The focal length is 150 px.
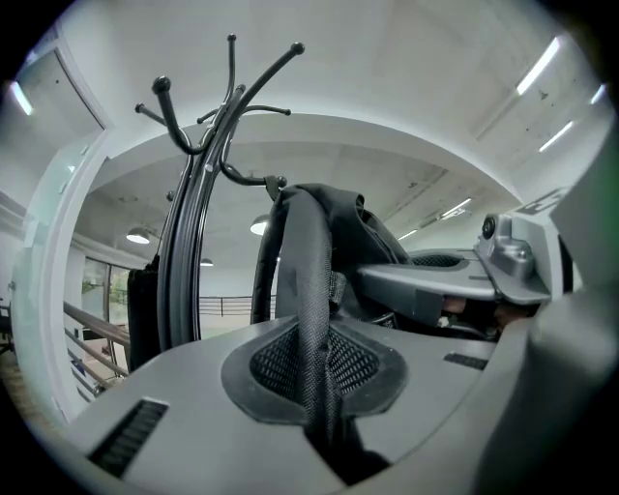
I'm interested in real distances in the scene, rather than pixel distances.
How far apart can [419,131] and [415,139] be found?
0.607ft

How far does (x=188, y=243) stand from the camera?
0.439ft

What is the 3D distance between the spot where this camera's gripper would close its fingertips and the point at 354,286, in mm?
40

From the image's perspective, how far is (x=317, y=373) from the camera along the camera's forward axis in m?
0.076

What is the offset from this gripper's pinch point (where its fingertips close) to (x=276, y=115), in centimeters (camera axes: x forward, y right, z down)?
(57.6, -20.0, -81.8)

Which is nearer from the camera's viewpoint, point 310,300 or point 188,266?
point 310,300

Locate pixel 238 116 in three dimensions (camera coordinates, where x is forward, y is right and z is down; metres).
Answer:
(0.170, -0.109, -0.199)

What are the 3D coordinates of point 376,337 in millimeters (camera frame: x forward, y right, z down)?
(67, 36, 50)

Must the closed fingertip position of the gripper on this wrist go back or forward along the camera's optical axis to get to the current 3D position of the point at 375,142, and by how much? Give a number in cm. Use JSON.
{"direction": "forward", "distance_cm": 80.1}

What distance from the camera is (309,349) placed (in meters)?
0.082

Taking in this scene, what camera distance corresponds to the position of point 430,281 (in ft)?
0.216

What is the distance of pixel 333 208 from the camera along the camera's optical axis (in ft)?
0.400

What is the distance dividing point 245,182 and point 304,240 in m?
0.162

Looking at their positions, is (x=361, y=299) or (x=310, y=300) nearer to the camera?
(x=310, y=300)

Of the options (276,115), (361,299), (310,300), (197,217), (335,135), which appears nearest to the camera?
(310,300)

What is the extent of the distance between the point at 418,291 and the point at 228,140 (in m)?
0.326

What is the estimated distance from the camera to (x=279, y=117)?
0.699m

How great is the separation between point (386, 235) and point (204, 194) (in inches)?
8.31

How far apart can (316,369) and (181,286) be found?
145mm

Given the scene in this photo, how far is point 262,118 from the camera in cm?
68.5

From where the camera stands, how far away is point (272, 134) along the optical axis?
2.621 feet

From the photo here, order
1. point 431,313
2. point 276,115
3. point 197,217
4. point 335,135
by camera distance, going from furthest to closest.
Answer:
point 335,135 → point 276,115 → point 197,217 → point 431,313

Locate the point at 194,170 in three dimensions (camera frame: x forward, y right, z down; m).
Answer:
(0.154, -0.153, -0.100)

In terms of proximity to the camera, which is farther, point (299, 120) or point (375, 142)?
point (375, 142)

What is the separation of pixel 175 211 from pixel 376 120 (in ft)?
4.105

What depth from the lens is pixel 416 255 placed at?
0.122 meters

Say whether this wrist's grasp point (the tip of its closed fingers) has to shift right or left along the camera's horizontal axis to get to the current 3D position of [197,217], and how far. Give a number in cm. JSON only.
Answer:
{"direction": "left", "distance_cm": 13.8}
